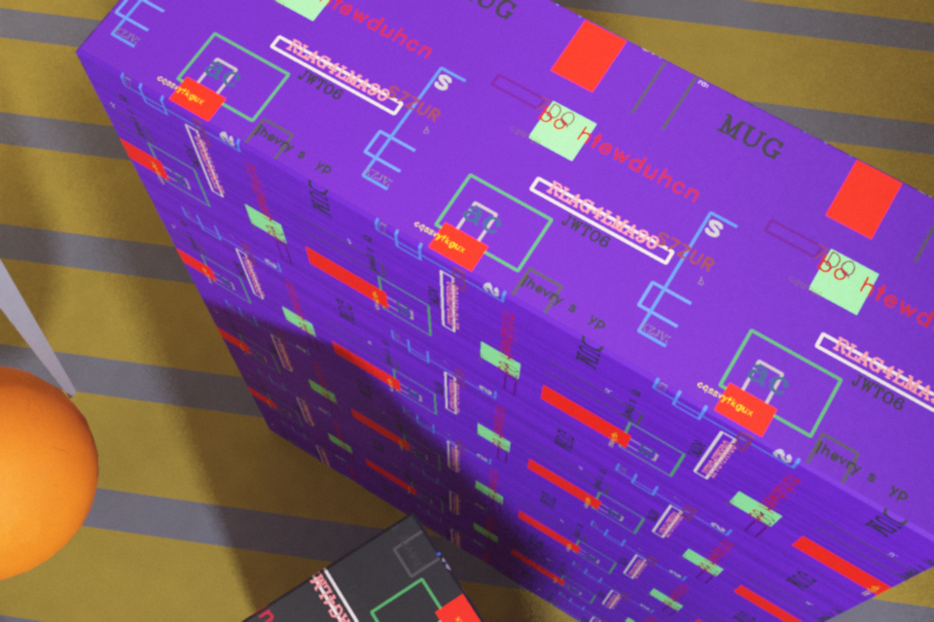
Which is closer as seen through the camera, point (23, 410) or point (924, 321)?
point (924, 321)

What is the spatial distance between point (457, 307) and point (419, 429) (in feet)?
0.373

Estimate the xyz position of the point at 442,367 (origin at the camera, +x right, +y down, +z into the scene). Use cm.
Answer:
(-0.6, 1.3, 29.8)

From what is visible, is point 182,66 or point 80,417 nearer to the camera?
point 182,66

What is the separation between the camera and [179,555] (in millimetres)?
492

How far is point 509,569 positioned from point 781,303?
0.855ft

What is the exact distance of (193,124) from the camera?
25.2 centimetres

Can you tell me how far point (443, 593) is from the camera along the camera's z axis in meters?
0.270

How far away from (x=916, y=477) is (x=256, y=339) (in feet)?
0.713

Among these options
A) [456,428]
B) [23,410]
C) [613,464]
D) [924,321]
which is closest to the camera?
[924,321]

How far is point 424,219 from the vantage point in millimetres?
240

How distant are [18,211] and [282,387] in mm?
194

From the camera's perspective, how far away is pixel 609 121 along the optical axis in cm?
24.8

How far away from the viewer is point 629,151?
0.806ft

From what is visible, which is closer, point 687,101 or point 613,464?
point 687,101

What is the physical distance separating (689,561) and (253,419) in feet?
0.792

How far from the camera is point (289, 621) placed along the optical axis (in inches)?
10.55

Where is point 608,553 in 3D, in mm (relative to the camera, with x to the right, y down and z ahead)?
(41, 70, 361)

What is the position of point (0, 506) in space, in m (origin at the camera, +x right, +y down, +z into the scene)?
(-0.135, 0.057, 0.364)

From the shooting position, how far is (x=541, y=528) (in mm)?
383

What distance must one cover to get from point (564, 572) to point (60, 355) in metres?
0.236

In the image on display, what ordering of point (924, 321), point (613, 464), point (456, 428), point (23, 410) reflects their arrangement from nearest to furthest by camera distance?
point (924, 321) → point (613, 464) → point (456, 428) → point (23, 410)

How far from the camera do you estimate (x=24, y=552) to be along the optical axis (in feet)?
1.237
